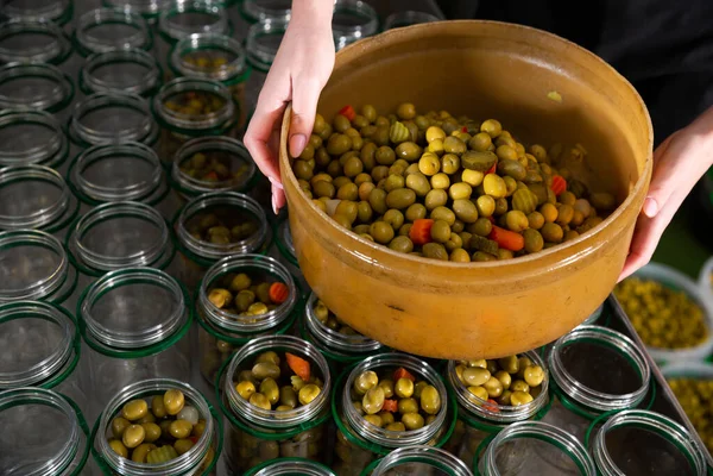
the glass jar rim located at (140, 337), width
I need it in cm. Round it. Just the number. 10
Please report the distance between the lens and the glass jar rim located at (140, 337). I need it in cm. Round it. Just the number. 104
